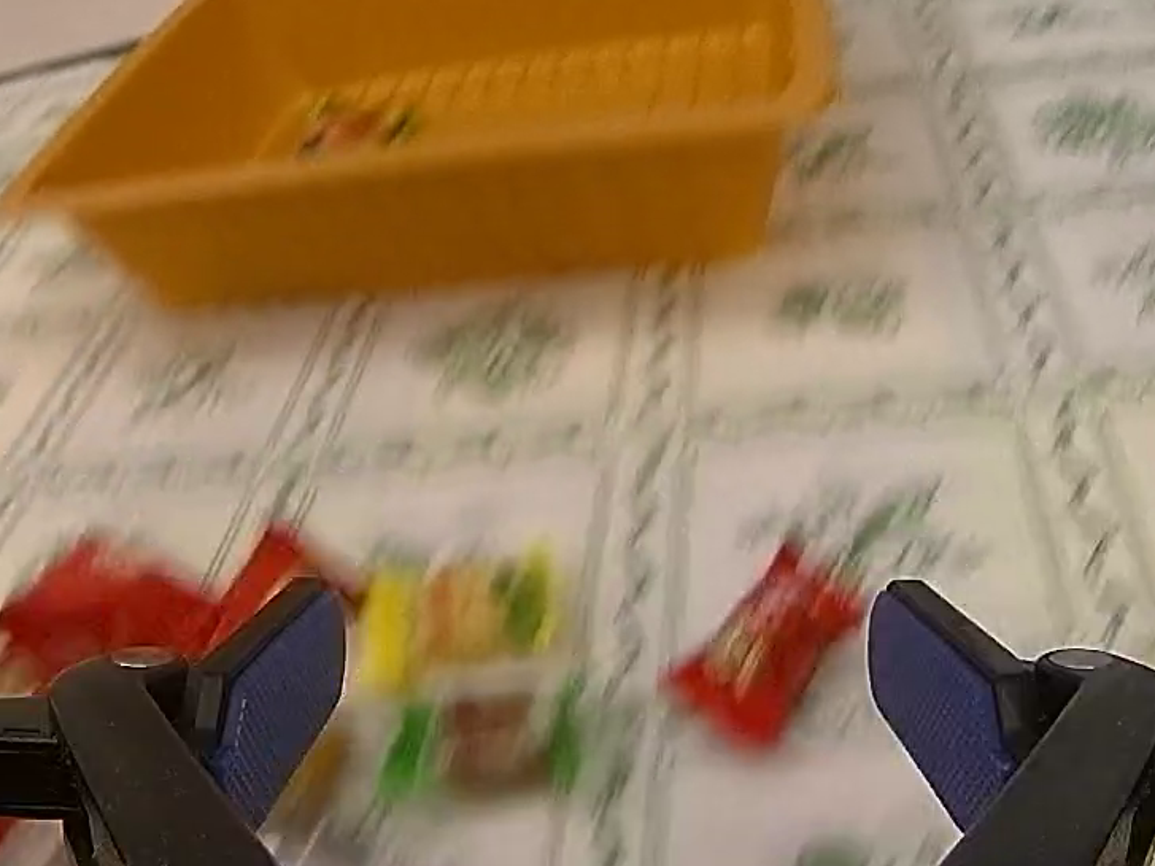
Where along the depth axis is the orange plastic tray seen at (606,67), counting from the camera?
48.6 cm
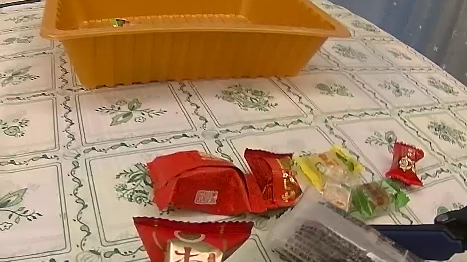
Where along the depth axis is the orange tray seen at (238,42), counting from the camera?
30.1 cm
